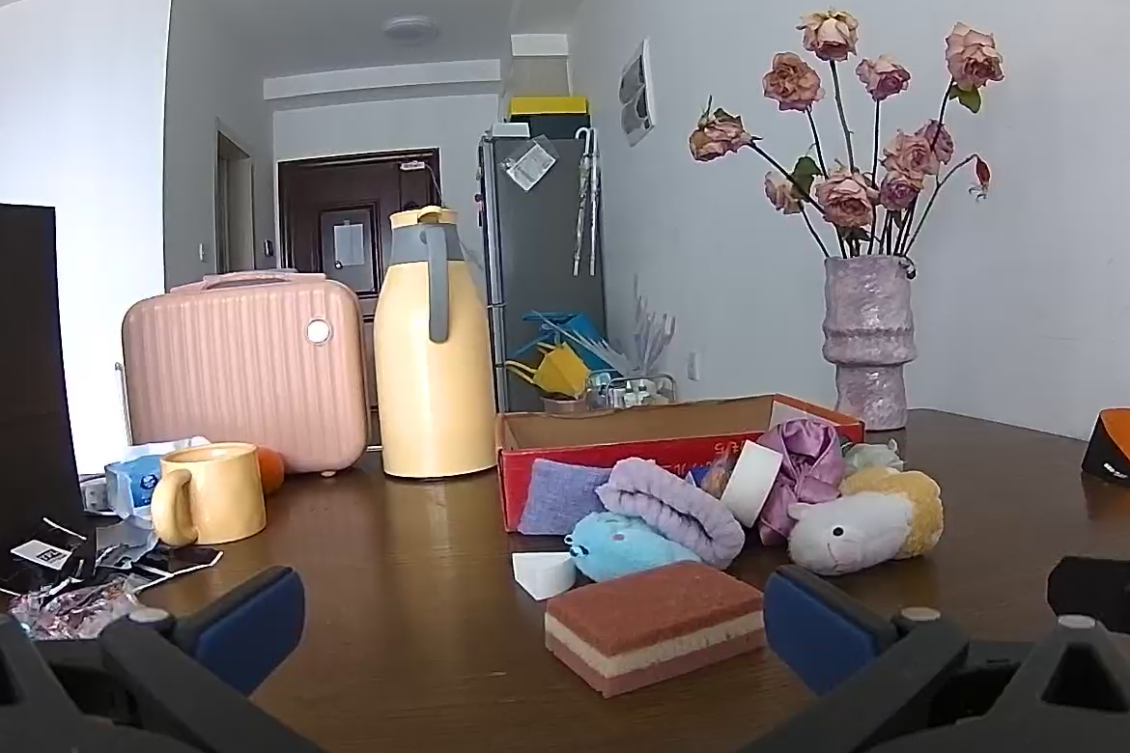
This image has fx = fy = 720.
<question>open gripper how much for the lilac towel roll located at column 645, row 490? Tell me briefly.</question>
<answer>About 4.0 centimetres across.</answer>
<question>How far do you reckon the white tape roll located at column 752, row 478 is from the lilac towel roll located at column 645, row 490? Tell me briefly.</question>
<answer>8.1 centimetres</answer>
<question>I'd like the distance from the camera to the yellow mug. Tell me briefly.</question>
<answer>Around 57.6 centimetres.</answer>
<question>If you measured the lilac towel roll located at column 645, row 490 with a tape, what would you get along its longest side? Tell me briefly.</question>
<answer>I'd guess 10.2 centimetres.</answer>
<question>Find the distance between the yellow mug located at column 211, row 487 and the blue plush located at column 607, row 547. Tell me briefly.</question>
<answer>About 35.1 centimetres apart.</answer>
